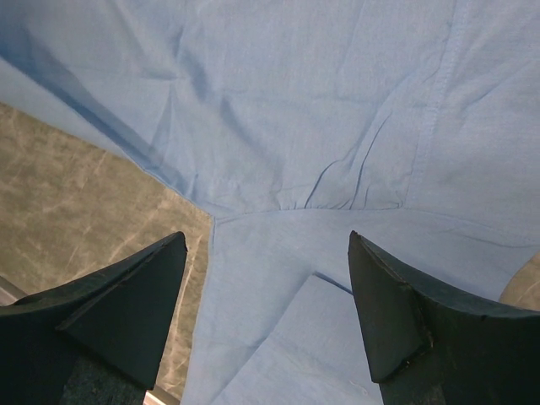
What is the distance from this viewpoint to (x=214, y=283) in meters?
0.27

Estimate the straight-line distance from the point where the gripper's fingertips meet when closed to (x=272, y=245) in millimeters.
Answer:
109

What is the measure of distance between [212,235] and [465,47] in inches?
8.83

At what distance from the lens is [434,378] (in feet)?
0.22

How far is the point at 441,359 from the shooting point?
64mm

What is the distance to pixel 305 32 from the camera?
0.24 metres

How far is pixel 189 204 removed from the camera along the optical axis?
10.83 inches

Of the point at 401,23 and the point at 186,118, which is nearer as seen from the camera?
the point at 401,23

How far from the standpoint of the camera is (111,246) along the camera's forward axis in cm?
30.0

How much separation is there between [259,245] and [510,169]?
0.18 meters

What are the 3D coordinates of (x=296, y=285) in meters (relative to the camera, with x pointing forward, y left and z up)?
(0.255, -0.015, -0.065)

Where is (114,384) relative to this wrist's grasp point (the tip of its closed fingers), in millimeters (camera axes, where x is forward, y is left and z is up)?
(-63, 37, -30)

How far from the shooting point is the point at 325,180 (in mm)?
243

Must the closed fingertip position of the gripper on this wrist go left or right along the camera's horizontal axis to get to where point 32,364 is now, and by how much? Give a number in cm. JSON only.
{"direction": "left", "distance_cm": 3.9}

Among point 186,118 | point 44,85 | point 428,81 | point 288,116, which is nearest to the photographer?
point 428,81

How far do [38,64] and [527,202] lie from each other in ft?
1.37

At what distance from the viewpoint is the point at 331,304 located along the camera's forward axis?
248mm

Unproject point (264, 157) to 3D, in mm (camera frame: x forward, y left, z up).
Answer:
(254, 9, 33)

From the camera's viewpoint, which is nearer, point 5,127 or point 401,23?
point 401,23

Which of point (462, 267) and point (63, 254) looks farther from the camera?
point (63, 254)

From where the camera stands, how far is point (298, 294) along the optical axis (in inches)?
10.03

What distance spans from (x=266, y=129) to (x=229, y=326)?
163mm

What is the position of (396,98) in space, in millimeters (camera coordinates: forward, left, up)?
(226, -82, 70)

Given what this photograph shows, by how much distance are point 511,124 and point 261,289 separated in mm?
208

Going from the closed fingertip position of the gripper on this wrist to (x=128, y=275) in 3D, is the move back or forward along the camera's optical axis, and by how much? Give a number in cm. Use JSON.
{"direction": "back", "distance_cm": 5.4}

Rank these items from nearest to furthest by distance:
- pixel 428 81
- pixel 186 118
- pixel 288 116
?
pixel 428 81 → pixel 288 116 → pixel 186 118

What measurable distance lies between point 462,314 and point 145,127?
277 mm
